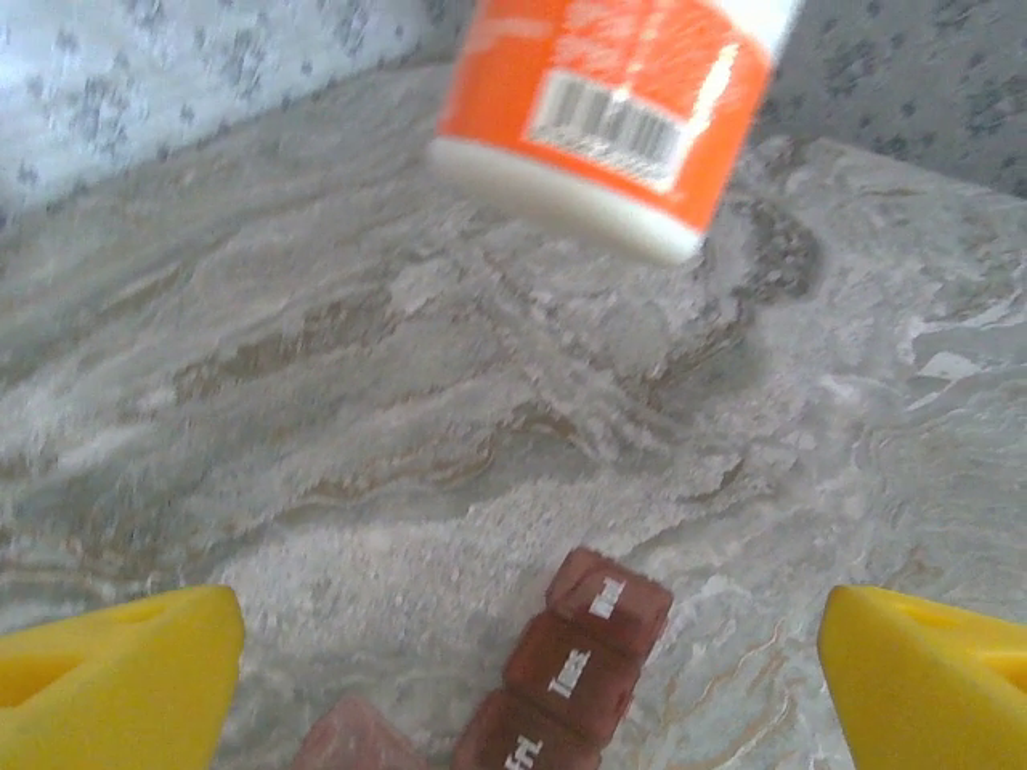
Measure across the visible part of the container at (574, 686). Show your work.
Real size ≈ 3.9 cm
Edge pixels: (512, 653), (624, 713)
Apparent size = sqrt((624 - 512)^2 + (713 - 653)^2) = 127 px
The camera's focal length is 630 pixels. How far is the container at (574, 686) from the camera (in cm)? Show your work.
Distance from the camera = focal length * real size / apparent size = 630 * 3.9 / 127 = 19.3 cm
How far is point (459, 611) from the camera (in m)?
0.23
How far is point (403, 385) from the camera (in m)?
0.31
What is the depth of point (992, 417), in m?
0.31
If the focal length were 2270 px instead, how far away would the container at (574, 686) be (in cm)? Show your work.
Distance from the camera = focal length * real size / apparent size = 2270 * 3.9 / 127 = 69.7 cm
